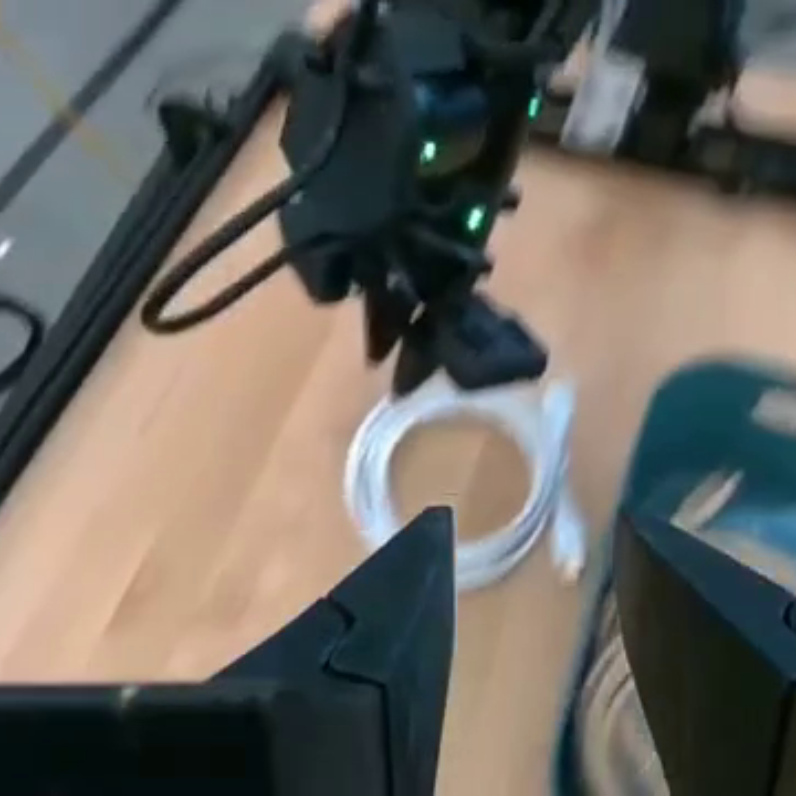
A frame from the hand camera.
Compute the lateral displacement of the coil at [458, 478] from the center of the fingertips. Report lengths in millimetres. No need to be exact. Reply in plain English.
The sideways correction needed to align the end effector with the coil at [458, 478] is 15 millimeters left.
After a 590 millimeters push forward along its pointing axis, is the end effector still shy of the coil at [458, 478]? Yes or no?
No
